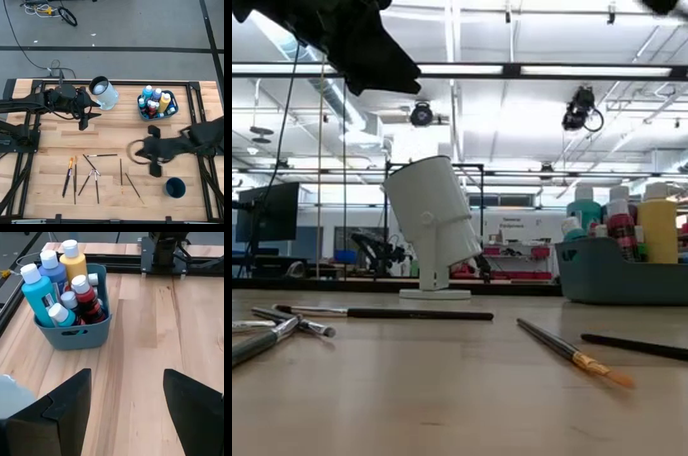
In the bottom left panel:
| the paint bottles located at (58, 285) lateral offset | left 10.3 centimetres |
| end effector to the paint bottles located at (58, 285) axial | 30.1 centimetres |
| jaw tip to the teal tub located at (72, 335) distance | 29.3 centimetres |
